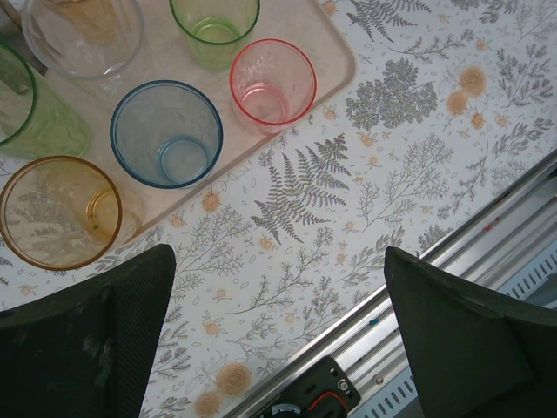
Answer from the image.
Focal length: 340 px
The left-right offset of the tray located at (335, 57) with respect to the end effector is 7.0 cm to the right.
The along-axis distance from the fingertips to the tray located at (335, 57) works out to 34.2 cm.
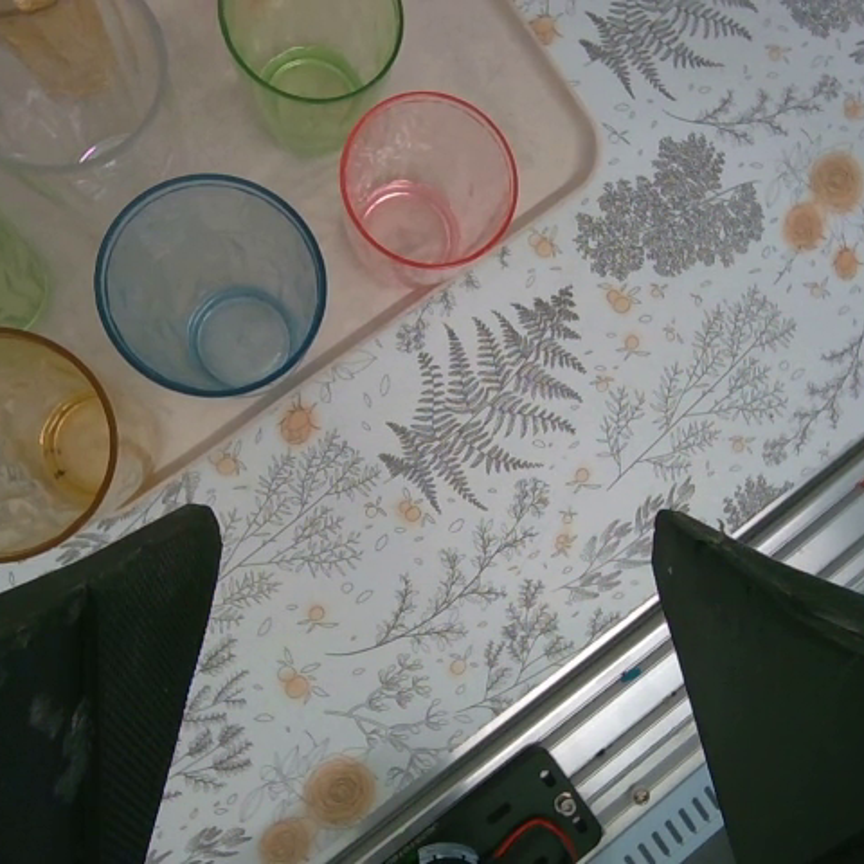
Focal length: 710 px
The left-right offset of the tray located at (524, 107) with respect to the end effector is 5.4 cm to the right.
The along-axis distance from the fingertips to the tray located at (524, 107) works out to 34.8 cm.
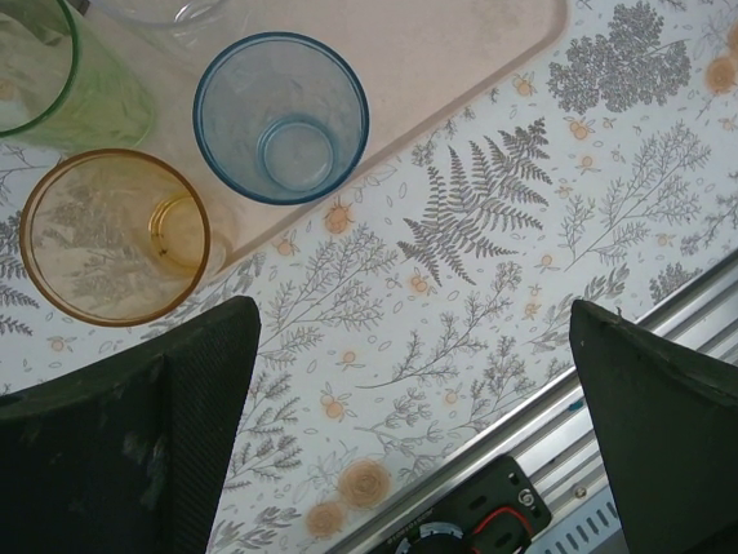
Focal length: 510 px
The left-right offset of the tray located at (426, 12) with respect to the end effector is 0.9 cm to the right.
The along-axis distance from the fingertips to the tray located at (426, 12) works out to 30.9 cm.
